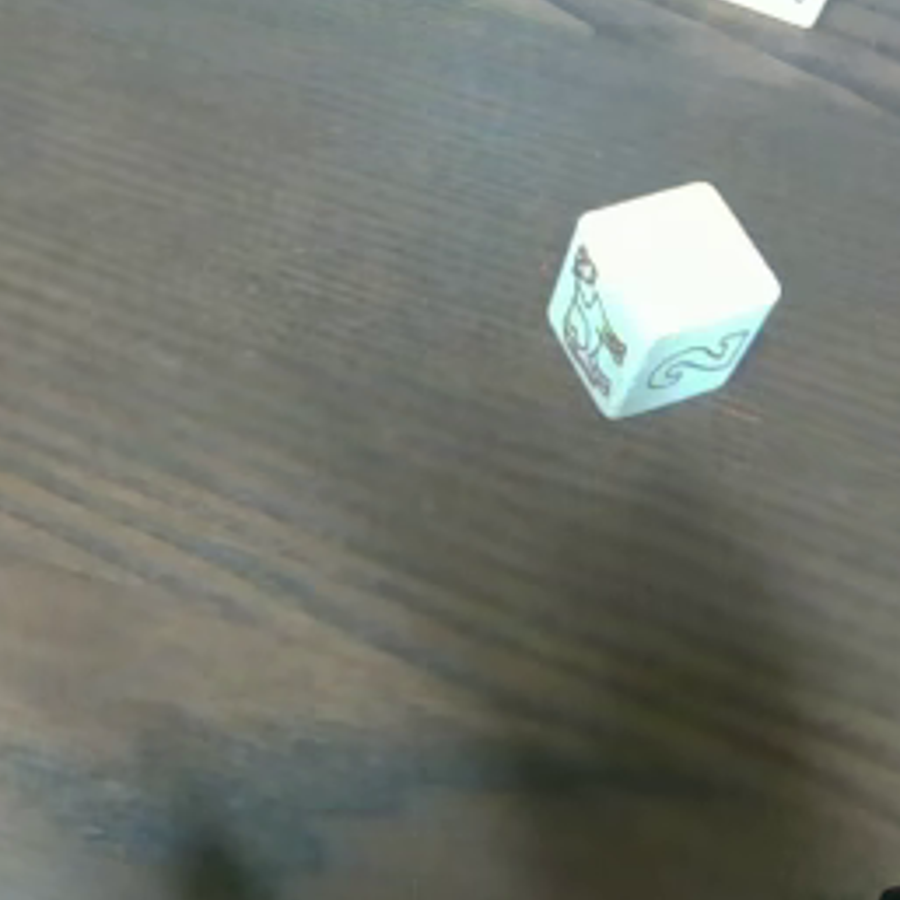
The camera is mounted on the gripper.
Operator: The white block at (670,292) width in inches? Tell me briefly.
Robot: The white block at (670,292) is approximately 1.6 inches in width.
